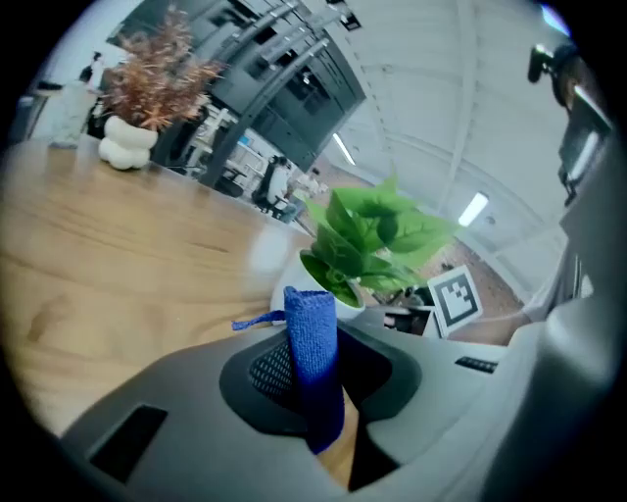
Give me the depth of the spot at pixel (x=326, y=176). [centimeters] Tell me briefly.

From the viewpoint of this photo, the spot at pixel (x=326, y=176) is 394.2 cm away.

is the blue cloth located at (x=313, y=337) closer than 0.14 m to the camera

yes

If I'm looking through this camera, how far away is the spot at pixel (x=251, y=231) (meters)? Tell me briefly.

In this image, the depth of the spot at pixel (x=251, y=231) is roughly 0.320 m.

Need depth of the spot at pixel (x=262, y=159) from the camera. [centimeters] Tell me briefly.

In camera coordinates, the spot at pixel (x=262, y=159) has a depth of 263.5 cm.

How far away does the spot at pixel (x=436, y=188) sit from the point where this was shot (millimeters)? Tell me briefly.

The camera is separated from the spot at pixel (x=436, y=188) by 2457 mm.

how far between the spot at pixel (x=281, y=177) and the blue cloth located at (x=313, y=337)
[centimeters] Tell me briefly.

The spot at pixel (x=281, y=177) and the blue cloth located at (x=313, y=337) are 240.8 cm apart.

